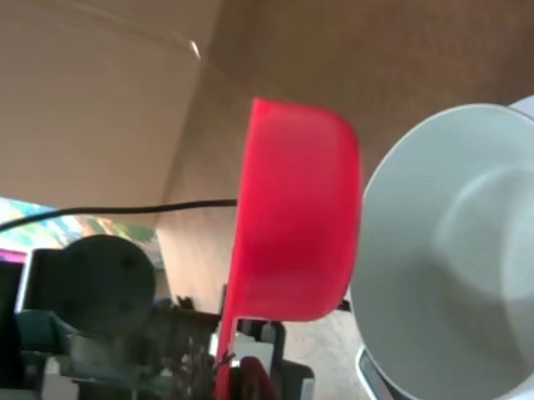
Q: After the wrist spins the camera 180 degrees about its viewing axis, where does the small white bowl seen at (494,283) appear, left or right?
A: left
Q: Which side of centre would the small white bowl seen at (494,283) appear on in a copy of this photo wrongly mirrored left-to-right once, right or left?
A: left
